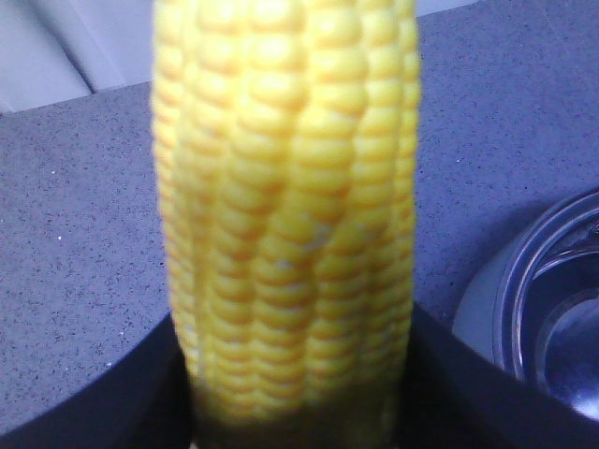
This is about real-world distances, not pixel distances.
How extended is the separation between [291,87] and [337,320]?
0.132 feet

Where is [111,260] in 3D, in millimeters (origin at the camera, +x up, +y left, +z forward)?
(-54, 171, 460)

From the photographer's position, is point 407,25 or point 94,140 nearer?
point 407,25

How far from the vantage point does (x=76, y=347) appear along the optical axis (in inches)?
16.71

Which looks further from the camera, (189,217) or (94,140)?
(94,140)

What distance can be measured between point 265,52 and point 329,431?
0.232 feet

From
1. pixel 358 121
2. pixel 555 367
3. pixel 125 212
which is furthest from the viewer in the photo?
pixel 125 212

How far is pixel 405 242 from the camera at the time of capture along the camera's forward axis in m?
0.083

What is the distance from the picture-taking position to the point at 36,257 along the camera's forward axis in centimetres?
46.8

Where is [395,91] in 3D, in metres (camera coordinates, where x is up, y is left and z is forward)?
(0.018, -0.017, 0.071)

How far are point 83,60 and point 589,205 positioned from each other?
49.8 centimetres

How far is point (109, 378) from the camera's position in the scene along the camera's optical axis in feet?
0.262

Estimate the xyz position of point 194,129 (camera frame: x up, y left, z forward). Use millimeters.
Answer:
(12, 14, 72)

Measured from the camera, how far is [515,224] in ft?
1.385

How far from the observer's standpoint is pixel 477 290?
33.6 centimetres

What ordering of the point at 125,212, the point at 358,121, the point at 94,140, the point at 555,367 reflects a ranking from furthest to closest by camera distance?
1. the point at 94,140
2. the point at 125,212
3. the point at 555,367
4. the point at 358,121

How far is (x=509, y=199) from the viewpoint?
0.432 metres

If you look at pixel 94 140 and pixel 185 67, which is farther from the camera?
pixel 94 140

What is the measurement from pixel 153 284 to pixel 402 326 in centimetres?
39.1

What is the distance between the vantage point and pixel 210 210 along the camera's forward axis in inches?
2.96

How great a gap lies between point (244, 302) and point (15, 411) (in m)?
0.424

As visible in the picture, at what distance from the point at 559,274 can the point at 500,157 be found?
13.5cm

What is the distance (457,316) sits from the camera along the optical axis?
37.5 centimetres
